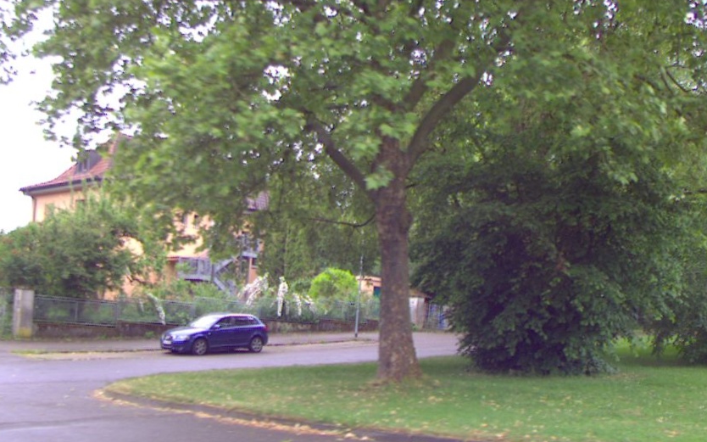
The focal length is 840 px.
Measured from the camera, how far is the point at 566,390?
1422 cm

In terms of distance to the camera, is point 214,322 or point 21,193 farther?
point 21,193

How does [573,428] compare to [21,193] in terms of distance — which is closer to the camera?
[573,428]

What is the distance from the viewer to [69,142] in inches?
624

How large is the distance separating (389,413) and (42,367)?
1388cm

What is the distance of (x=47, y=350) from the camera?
2693 cm

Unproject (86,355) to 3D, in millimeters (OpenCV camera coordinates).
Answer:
(-8726, 4192, 26572)

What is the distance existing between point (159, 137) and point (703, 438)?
8.84 meters

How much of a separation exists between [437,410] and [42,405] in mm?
7132

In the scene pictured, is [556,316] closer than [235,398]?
No

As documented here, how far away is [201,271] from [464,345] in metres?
28.2

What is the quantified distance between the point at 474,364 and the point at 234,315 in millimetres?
12305

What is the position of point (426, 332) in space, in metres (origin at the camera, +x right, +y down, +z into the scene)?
(3.58, 5.34, 41.45)

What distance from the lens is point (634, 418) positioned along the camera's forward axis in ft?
35.1

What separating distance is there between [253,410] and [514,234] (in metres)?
8.99

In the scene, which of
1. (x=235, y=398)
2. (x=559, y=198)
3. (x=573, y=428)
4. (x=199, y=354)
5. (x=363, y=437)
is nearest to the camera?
(x=573, y=428)

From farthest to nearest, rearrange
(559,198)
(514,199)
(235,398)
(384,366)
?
(514,199)
(559,198)
(384,366)
(235,398)

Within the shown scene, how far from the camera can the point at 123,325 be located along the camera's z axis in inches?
1277

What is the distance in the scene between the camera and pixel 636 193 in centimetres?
1894

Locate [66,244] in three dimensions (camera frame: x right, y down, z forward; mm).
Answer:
(-10707, 843, 30795)

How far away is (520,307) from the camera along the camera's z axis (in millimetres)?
18203

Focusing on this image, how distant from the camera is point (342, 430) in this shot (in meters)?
11.1

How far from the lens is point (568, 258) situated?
19.4 meters
